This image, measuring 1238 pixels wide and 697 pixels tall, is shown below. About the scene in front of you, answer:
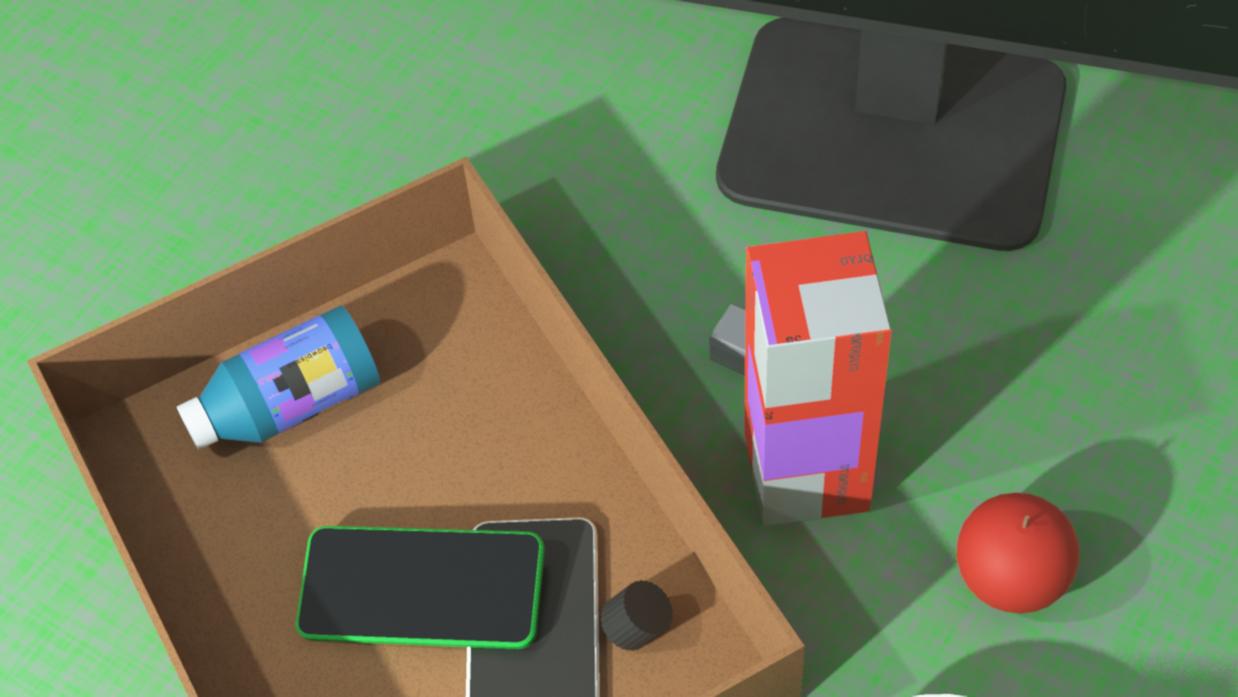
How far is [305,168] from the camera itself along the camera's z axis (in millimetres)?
1346

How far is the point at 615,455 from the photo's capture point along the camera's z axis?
47.34 inches

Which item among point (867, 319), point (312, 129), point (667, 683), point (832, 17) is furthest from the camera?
point (312, 129)

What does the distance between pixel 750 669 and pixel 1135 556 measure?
0.264m

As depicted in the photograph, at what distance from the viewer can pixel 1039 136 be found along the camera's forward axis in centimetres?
131.8

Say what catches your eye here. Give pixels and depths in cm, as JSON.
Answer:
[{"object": "box", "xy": [813, 375], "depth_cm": 104.0}, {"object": "phone", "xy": [421, 586], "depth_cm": 113.7}]

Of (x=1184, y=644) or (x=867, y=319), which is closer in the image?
(x=867, y=319)

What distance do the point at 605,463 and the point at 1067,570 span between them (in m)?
0.287

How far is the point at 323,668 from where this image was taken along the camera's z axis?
113.2cm

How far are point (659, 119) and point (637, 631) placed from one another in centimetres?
40.9

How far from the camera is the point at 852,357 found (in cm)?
103.0

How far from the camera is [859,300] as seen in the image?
1.024 m

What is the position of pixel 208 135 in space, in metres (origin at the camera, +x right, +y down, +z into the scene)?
(-0.289, -0.150, 1.367)

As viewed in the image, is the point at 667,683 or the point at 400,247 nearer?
the point at 667,683

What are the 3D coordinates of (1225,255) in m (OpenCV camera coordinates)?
(0.395, -0.061, 1.268)

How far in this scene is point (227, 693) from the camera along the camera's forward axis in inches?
44.35

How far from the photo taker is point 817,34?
1.379 m

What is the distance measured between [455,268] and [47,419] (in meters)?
0.279
